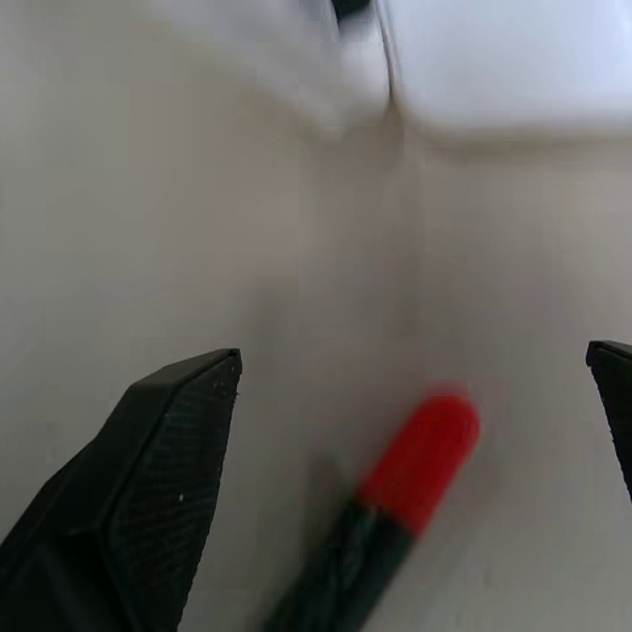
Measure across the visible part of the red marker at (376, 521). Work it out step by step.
Actual size ~ 1.8 cm
Opposite edges: (349, 503), (411, 546)
Apparent size = sqrt((411 - 349)**2 + (546 - 503)**2) = 75 px
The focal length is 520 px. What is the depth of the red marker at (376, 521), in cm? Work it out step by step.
Depth = focal length * actual size / apparent size = 520 * 1.8 / 75 = 12.5 cm
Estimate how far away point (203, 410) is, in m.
0.081
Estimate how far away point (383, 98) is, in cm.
14.9
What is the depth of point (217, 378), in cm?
8.8
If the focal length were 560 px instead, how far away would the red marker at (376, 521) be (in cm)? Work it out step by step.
Depth = focal length * actual size / apparent size = 560 * 1.8 / 75 = 13.4 cm
